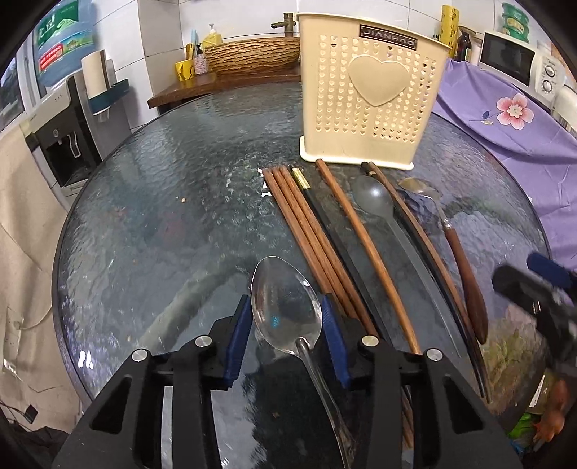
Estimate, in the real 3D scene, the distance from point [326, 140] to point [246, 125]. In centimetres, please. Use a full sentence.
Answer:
Point [326, 140] and point [246, 125] are 15.6 cm apart.
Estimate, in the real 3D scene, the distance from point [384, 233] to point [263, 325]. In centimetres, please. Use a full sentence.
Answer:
Point [384, 233] and point [263, 325] are 11.1 cm apart.
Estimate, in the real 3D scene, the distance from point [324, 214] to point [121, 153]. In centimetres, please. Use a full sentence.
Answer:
Point [324, 214] and point [121, 153] are 37.0 cm apart.
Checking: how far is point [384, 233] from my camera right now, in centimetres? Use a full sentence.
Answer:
Along the camera's viewing axis, point [384, 233] is 16.0 cm out.
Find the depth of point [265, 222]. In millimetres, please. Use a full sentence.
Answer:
From the viewpoint of this photo, point [265, 222] is 173 mm away.
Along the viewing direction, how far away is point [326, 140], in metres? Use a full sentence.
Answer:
Measured from the camera, point [326, 140] is 0.204 m away.
